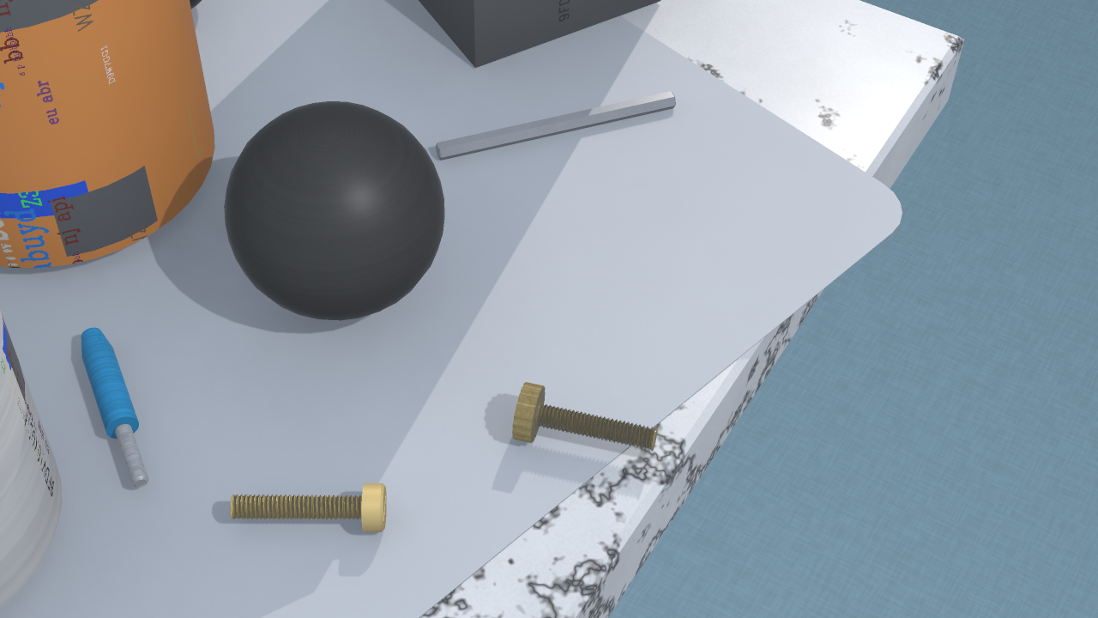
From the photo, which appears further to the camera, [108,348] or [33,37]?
[108,348]

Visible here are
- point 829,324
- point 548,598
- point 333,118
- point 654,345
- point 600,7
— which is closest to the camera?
point 548,598

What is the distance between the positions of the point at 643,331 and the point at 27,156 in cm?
16.2

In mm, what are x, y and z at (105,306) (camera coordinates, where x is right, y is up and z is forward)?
(-118, 1, 419)

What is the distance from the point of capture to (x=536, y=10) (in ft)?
1.579

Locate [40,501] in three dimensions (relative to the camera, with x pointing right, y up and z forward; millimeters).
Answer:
(-114, -43, 354)

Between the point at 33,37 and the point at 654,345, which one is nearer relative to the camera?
the point at 33,37

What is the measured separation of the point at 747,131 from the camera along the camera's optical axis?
469mm

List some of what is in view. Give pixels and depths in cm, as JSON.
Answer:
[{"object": "bolt", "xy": [317, 507], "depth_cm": 36.9}, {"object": "plug", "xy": [113, 400], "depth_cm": 38.8}]

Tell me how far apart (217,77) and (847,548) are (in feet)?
3.408

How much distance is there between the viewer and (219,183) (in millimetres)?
450

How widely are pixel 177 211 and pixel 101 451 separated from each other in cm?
7.7

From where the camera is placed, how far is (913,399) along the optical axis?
59.94 inches

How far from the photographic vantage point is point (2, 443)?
33.0 centimetres

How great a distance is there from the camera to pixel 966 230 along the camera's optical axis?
1674mm

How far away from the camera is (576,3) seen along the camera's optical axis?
488 mm

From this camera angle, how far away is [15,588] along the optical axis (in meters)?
0.353

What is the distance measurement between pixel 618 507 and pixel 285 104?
0.565 ft
